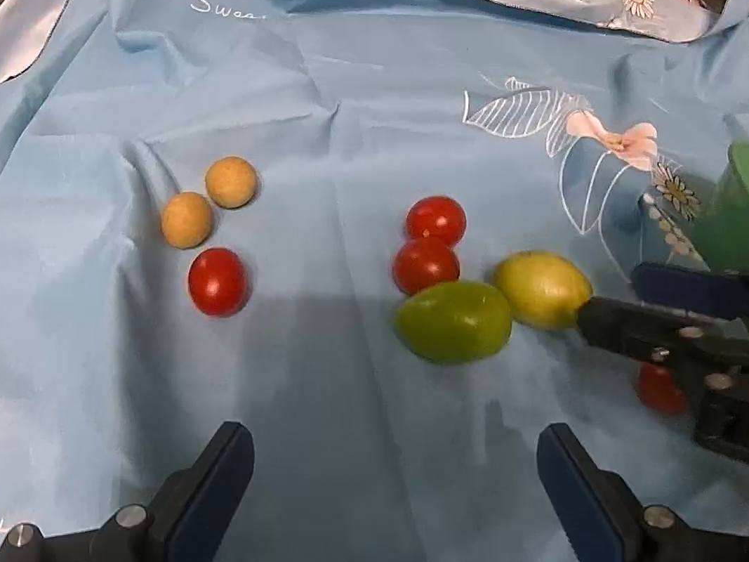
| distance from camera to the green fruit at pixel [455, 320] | 161 millimetres |
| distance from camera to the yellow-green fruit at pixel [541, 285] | 178 millimetres |
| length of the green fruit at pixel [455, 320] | 45 millimetres |
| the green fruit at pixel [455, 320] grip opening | 31 millimetres |
